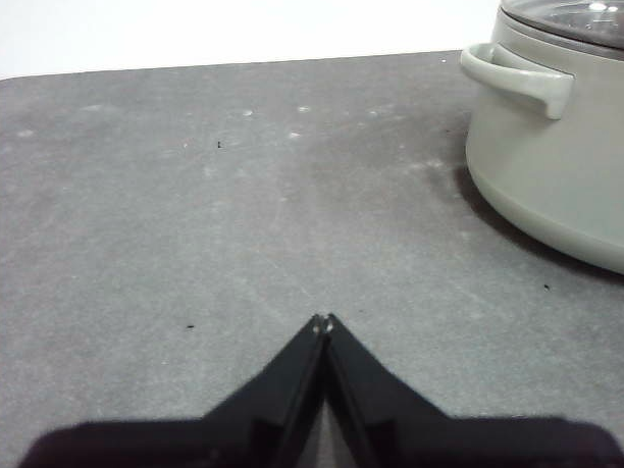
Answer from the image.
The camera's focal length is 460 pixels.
[request] How far back from the lens is the spot at pixel (598,380) in cm? No need to be exact. Answer in a sentence.
[reply] The camera is separated from the spot at pixel (598,380) by 24 centimetres.
[request] Please report the distance between the lens and the spot at pixel (8,160). Answer in cm. No need to be exact. Answer in a sentence.
[reply] The spot at pixel (8,160) lies at roughly 46 centimetres from the camera.
[request] Camera distance of the spot at pixel (525,88) in cm? No need to be exact. Answer in a sentence.
[reply] The spot at pixel (525,88) is at a depth of 25 centimetres.
[request] Work out how far the spot at pixel (38,380) is from the camera's viewpoint. Answer in cm. No need to be exact. Answer in a sentence.
[reply] From the lens, the spot at pixel (38,380) is about 25 centimetres away.
[request] Find the depth of the spot at pixel (459,122). Answer in cm. No need to be exact. Answer in a sentence.
[reply] Relative to the camera, the spot at pixel (459,122) sits at a depth of 50 centimetres.
[request] I'm trying to tell which is farther from the camera, the spot at pixel (461,223) or the spot at pixel (547,177). Answer in a sentence.
[reply] Of the spot at pixel (461,223) and the spot at pixel (547,177), the one sitting further away is the spot at pixel (461,223).
